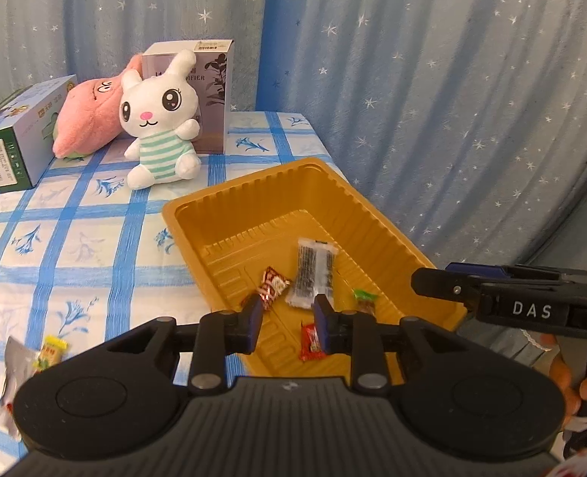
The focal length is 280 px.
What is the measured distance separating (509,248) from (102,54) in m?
1.460

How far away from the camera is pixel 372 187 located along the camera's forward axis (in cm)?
74.8

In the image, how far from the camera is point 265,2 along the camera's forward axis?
435 millimetres

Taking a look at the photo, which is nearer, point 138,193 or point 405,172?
point 138,193

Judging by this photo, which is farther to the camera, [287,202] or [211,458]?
[287,202]

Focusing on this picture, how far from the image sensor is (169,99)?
31.2cm

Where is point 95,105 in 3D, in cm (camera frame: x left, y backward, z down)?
(33.5, -35.4, -22.3)

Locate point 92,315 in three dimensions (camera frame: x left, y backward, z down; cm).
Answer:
(21.8, -24.4, 8.5)

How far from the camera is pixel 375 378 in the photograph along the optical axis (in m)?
0.061

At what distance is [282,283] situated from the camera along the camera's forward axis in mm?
294

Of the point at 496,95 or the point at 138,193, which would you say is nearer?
the point at 138,193

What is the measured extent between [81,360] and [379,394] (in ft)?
0.255

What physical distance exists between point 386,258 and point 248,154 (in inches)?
11.80

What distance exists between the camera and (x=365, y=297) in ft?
0.988

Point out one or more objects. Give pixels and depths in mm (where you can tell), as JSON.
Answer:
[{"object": "yellow-green snack", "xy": [50, 351]}, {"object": "silver packet", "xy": [12, 386]}, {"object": "pink plush", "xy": [92, 112], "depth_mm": 352}, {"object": "red candy", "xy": [310, 341]}, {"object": "green-wrapped candy", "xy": [366, 300], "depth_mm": 298}, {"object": "white rabbit plush", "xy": [160, 116], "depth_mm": 318}]

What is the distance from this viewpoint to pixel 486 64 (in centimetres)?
48.6

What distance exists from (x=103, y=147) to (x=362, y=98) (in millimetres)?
570

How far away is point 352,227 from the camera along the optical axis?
34.2 cm
